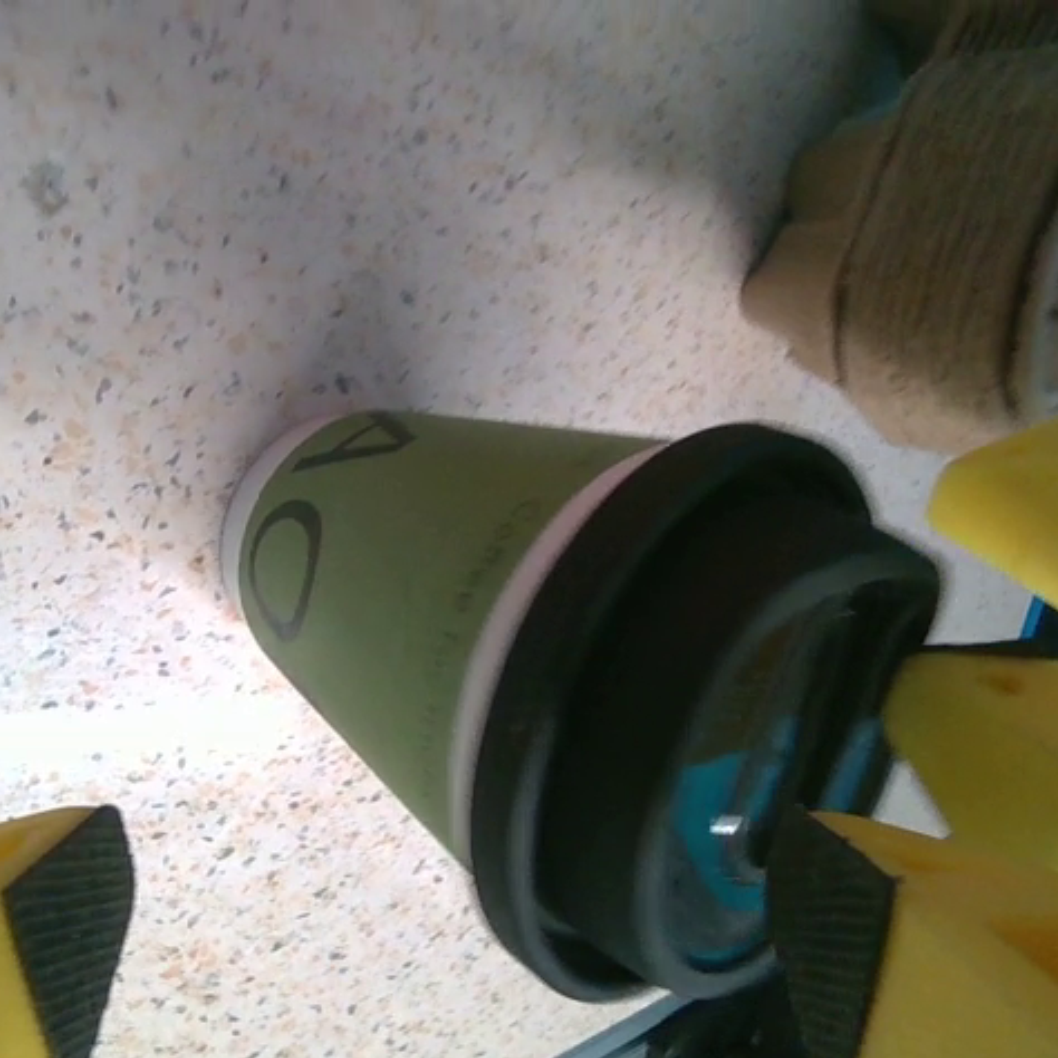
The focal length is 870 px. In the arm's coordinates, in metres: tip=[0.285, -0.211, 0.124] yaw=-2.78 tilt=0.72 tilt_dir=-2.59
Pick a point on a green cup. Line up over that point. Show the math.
Green cup: pixel (518, 612)
Spot straight below the gripper: (88, 562)
Offset right in the image ≈ 0.024 m
Offset up in the image ≈ 0.015 m, ignoring height (the point only appears below the landing spot because of the viewpoint)
Image right, in the arm's axes = (cos(yaw), sin(yaw)) = (cos(-2.78), sin(-2.78)) = (-0.935, -0.354)
Image up, in the arm's axes = (-sin(yaw), cos(yaw)) = (0.354, -0.935)
Move = offset right · image right + offset up · image up = 0.024 · (-0.935, -0.354) + 0.015 · (0.354, -0.935) = (-0.017, -0.023) m
Goal = tip + move = (0.285, -0.211) + (-0.017, -0.023) = (0.268, -0.234) m
Distance to move = √((-0.017)² + (-0.023)²) = 0.029 m
Lined up to begin with (within 0.02 m)? 0.029 ≥ 0.02, so no
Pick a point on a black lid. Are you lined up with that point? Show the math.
Black lid: pixel (733, 574)
Spot straight below the gripper: (88, 562)
Offset right in the image ≈ 0.043 m
Offset up in the image ≈ 0.021 m
Image right, in the arm's axes = (cos(yaw), sin(yaw)) = (cos(-2.78), sin(-2.78)) = (-0.935, -0.354)
Image up, in the arm's axes = (-sin(yaw), cos(yaw)) = (0.354, -0.935)
Move = offset right · image right + offset up · image up = 0.043 · (-0.935, -0.354) + 0.021 · (0.354, -0.935) = (-0.033, -0.035) m
Goal = tip + move = (0.285, -0.211) + (-0.033, -0.035) = (0.252, -0.246) m
Distance to move = √((-0.033)² + (-0.035)²) = 0.048 m
Lined up (within 0.02 m)? 0.048 ≥ 0.02, so no
